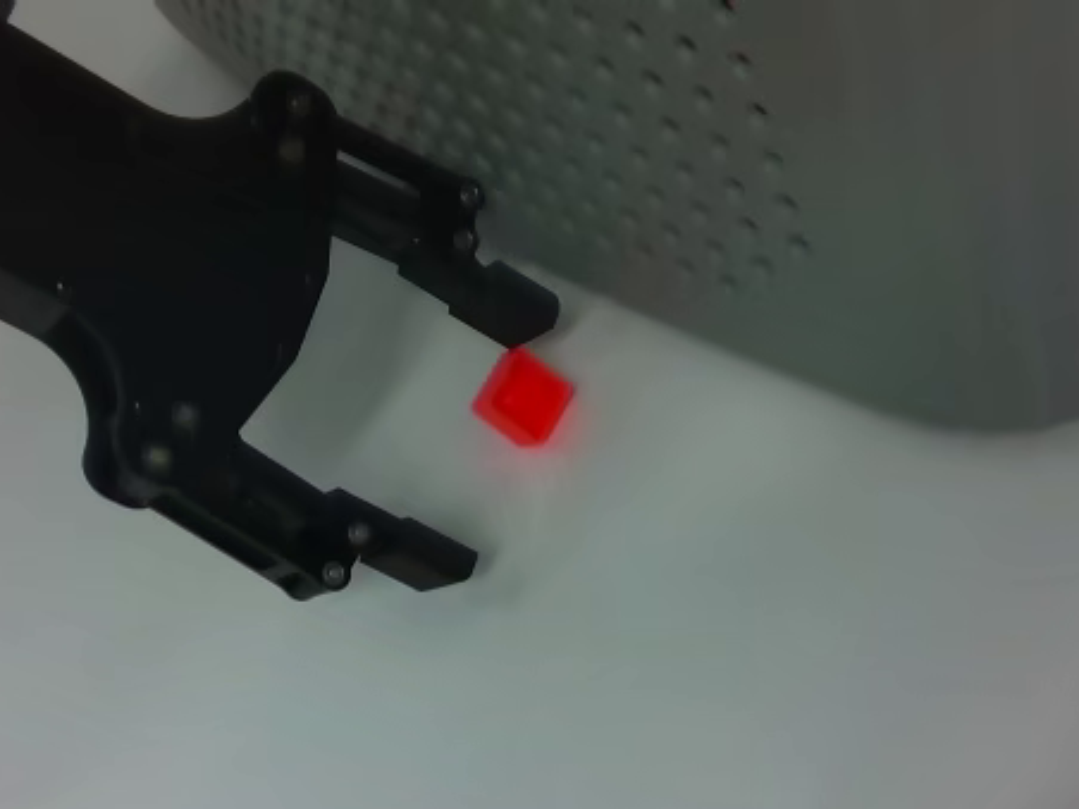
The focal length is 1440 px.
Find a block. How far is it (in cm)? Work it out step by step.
Position in the image: (519, 397)
Edge pixels: (489, 374), (558, 425)
Size in the image = √((558 - 489)² + (425 - 374)²) = 86 px
Actual size ≈ 1.9 cm
Depth = focal length × actual size / size in the image = 1440 × 1.9 / 86 = 31.8 cm
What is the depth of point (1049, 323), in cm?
23.5
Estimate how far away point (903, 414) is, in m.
0.28
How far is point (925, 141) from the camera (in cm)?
20.3
